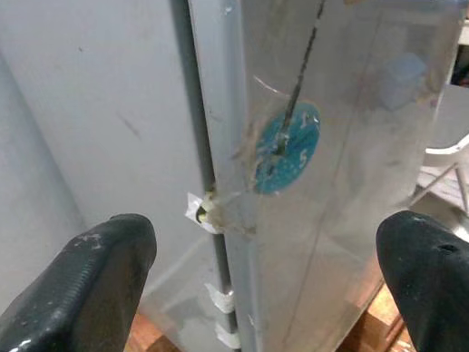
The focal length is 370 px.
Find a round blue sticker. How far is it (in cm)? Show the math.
Position in the image: (282, 155)
Edge pixels: (263, 192), (308, 103)
Size in the image = sqrt((308 - 263)^2 + (192 - 103)^2) = 100 px
Actual size ≈ 6.9 cm
Distance from the camera = focal length * actual size / size in the image = 370 * 6.9 / 100 = 25.5 cm
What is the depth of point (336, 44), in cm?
24.8
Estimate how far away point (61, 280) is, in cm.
6.3
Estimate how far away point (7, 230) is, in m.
0.630
